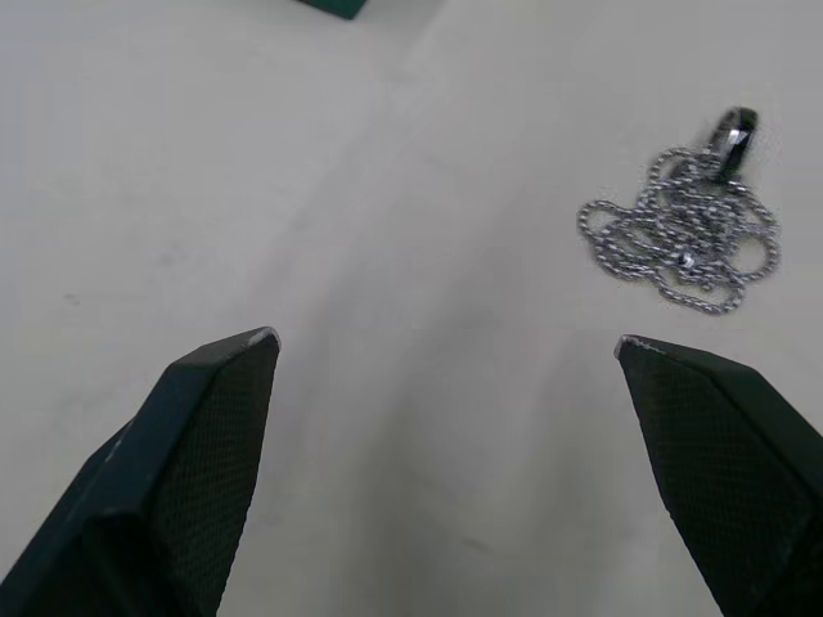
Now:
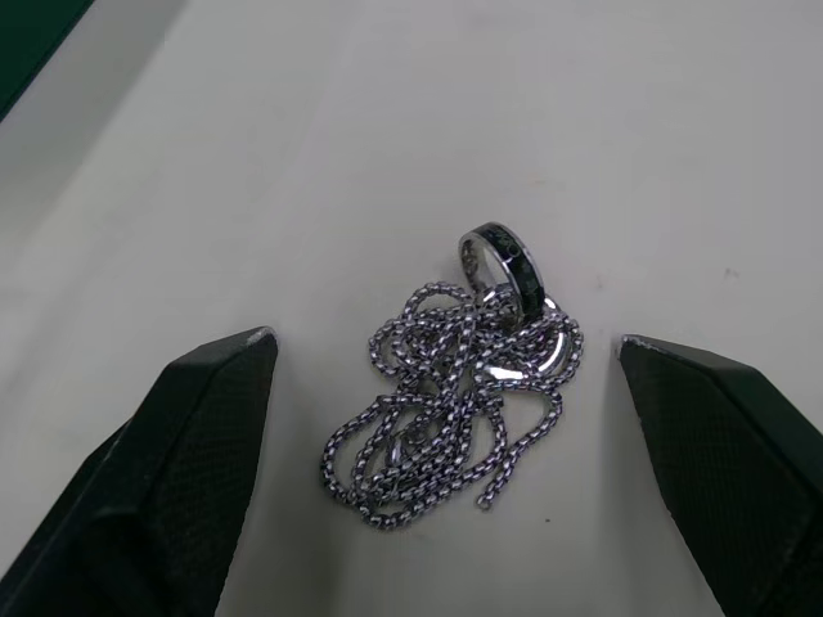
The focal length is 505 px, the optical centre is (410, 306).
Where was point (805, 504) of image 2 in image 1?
on the gripper
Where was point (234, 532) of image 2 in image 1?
on the gripper
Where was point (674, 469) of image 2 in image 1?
on the gripper
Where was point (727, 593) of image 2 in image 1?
on the gripper
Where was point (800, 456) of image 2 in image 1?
on the gripper
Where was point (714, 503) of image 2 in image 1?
on the gripper
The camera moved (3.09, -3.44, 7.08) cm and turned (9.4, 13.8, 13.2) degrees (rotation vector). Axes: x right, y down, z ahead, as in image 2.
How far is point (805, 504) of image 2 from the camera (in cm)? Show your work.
In image 1: it moves with the camera, so can't triangulate
Depth by eye ≈ 5.6 cm
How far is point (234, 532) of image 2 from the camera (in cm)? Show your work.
In image 1: it moves with the camera, so can't triangulate
Depth by eye ≈ 7.6 cm
